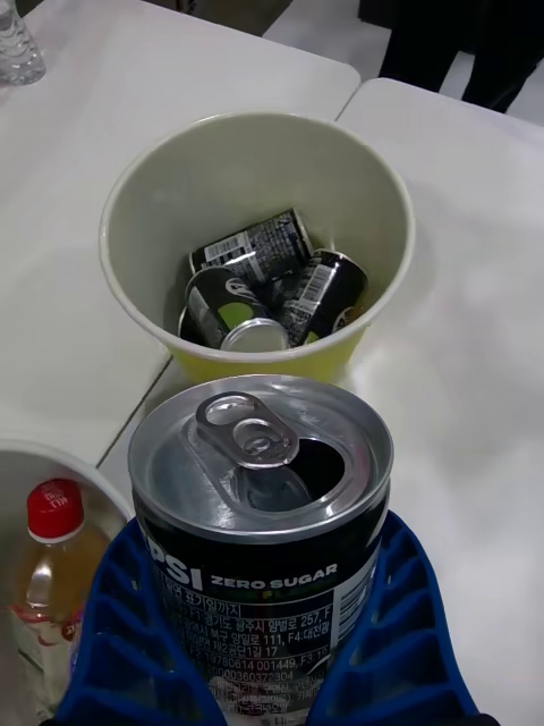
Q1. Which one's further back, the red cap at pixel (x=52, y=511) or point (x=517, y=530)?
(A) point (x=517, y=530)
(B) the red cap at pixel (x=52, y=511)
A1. (A) point (x=517, y=530)

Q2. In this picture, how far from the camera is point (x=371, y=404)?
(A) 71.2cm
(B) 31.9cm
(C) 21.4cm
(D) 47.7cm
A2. (D) 47.7cm

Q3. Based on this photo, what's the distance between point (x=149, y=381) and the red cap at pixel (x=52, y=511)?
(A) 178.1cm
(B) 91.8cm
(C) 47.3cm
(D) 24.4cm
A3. (D) 24.4cm

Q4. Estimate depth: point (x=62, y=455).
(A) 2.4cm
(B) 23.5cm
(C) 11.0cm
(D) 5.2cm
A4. (B) 23.5cm

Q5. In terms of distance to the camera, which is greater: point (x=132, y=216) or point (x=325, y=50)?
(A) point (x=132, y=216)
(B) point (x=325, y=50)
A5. (B) point (x=325, y=50)

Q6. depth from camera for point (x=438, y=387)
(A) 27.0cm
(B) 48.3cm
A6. (B) 48.3cm

